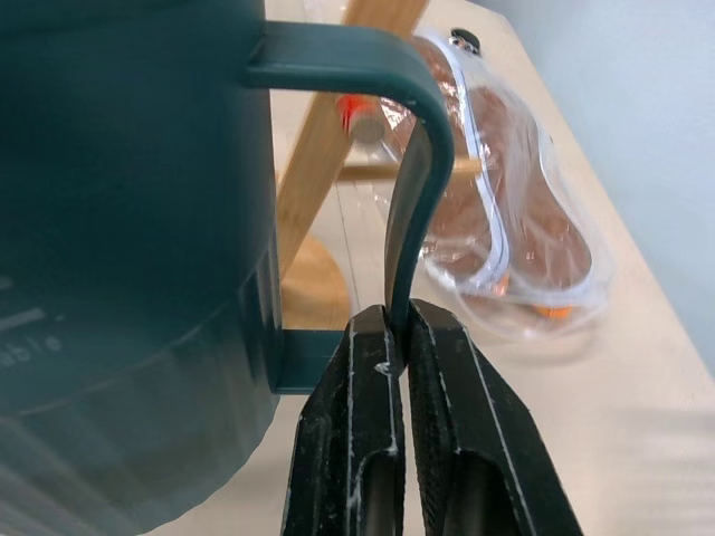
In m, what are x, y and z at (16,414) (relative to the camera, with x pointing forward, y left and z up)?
(0.072, 0.055, -0.024)

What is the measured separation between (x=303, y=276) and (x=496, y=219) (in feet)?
0.421

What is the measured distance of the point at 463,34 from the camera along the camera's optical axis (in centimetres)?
55.4

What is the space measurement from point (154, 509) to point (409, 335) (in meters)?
0.071

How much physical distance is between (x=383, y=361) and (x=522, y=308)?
28.5 centimetres

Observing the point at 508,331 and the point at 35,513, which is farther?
the point at 508,331

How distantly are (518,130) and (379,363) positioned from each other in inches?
11.71

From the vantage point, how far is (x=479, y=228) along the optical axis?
0.884 feet

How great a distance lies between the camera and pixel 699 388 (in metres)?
0.370

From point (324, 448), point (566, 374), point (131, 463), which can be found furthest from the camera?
point (566, 374)

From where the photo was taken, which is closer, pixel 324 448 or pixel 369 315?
pixel 324 448

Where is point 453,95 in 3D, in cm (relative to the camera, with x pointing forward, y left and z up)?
(31.4, -7.3, 12.3)

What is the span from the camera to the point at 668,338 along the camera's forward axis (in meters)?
0.387

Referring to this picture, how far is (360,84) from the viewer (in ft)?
0.203

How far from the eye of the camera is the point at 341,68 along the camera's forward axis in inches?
2.38

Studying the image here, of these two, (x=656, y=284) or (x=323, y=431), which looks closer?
(x=323, y=431)

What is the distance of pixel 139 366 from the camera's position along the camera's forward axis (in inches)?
2.71

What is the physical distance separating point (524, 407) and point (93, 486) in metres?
0.080

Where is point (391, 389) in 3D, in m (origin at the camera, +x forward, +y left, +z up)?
(0.067, -0.006, -0.018)

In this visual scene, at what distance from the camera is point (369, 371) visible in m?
0.069

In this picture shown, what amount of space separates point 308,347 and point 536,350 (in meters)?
0.262

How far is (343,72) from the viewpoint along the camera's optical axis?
0.198 feet

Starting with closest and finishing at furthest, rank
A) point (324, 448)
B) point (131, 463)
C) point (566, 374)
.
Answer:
point (324, 448), point (131, 463), point (566, 374)
